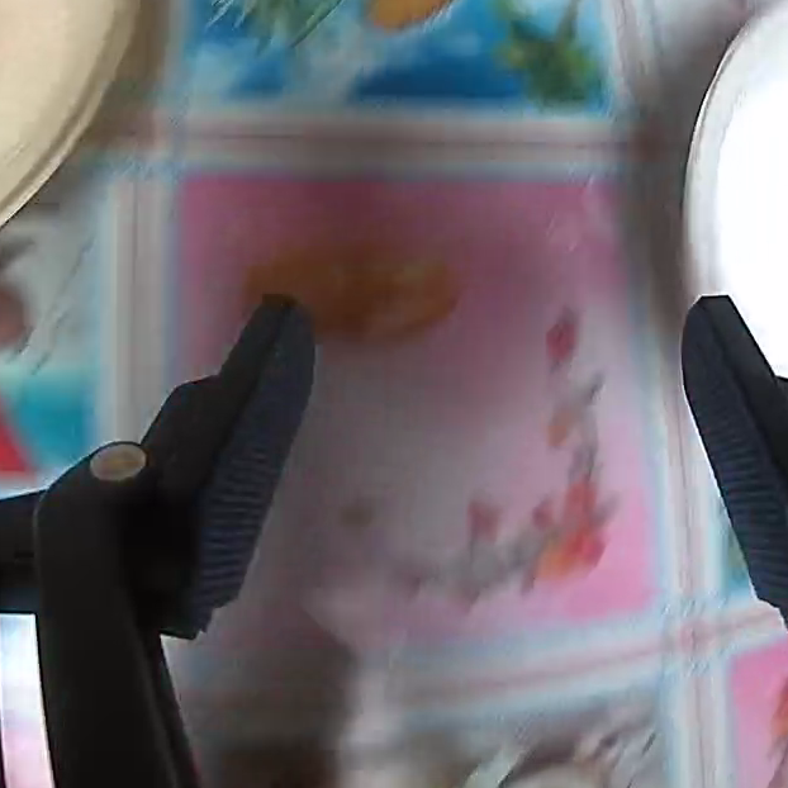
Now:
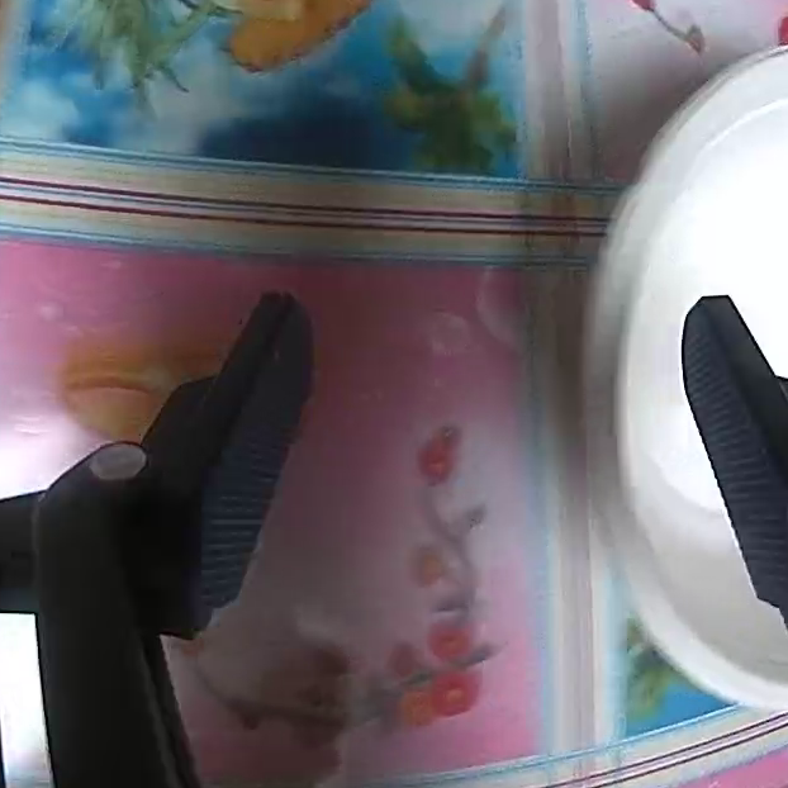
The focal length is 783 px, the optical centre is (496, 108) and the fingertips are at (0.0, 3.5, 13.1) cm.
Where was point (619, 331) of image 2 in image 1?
[696, 240]
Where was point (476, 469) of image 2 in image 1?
[594, 345]
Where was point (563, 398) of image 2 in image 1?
[659, 284]
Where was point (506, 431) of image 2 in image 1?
[614, 312]
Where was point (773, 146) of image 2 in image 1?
out of view
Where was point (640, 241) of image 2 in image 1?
[705, 167]
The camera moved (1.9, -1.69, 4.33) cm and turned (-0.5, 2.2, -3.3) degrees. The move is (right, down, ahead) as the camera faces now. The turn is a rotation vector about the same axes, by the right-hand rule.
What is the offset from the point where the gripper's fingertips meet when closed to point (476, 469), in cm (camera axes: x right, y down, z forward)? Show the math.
Match in image 1: (594, 345)
Lens distortion: too large to triangulate
Estimated depth ≈ 16.2 cm
Right of the camera ≈ -0.4 cm
Down from the camera ≈ 8.1 cm
Offset = (right, down, depth) - fingertips = (-0.4, 8.1, 16.2) - (0.0, 3.5, 13.1) = (-0.4, 4.6, 3.1) cm
Between the fingers? no
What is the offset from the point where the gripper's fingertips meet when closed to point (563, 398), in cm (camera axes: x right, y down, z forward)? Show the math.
Match in image 1: (659, 284)
Lens distortion: small
Corrected for the turn = (659, 284) rotated by (0.5, -2.2, 3.3) degrees = (618, 284)
Shift in y = 284 - 398 = -114 px
Pixels from centre = 284 - 108 = 176 px
Depth = (focal length × move down - pixels from centre × move ahead) / shift = (783 × (-1.69) - 176 × 4.33) / (-114) = (-1323.27 - 762.08) / (-114) = -2085.35 / (-114) = 18.3 cm
Right of the camera ≈ 1.6 cm
Down from the camera ≈ 7.1 cm
Offset = (right, down, depth) - fingertips = (1.6, 7.1, 18.3) - (0.0, 3.5, 13.1) = (1.6, 3.6, 5.2) cm
Between the fingers? no
